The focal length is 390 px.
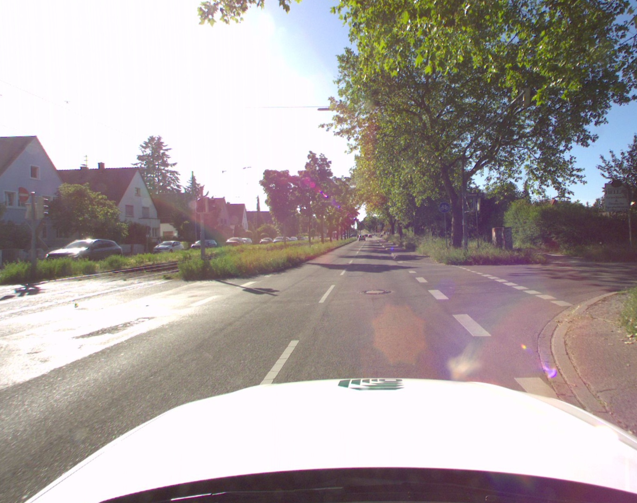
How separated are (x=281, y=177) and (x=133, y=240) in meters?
26.6

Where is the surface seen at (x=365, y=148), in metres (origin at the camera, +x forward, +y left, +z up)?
(18.70, -2.39, 4.95)

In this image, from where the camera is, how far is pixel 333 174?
4557 centimetres

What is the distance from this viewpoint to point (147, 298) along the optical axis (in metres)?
10.3

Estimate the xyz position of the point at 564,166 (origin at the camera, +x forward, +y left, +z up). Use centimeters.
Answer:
(2098, -1434, 483)

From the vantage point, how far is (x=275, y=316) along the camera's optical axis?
7.42 metres

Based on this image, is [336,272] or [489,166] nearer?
[336,272]

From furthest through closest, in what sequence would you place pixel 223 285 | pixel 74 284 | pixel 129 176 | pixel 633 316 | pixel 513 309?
pixel 129 176 > pixel 74 284 > pixel 223 285 > pixel 513 309 > pixel 633 316

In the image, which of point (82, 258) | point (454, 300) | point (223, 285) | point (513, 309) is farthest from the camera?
point (82, 258)

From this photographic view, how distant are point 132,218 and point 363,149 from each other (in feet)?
147

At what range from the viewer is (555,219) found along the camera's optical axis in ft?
61.2

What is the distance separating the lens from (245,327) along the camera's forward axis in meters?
6.60

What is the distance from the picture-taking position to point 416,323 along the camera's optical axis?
6233mm

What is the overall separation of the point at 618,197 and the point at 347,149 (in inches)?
526

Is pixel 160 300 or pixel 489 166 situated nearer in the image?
pixel 160 300

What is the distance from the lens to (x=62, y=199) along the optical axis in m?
37.0

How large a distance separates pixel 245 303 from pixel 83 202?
37415mm

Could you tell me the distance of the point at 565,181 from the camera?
2011 centimetres

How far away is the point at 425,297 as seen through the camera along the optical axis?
8.74m

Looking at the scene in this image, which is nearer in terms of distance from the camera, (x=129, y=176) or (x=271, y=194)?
(x=271, y=194)

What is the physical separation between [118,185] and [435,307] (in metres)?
53.1

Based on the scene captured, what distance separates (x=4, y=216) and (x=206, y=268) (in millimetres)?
30465

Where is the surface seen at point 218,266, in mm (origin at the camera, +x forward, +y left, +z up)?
(15293, 3610, -512)
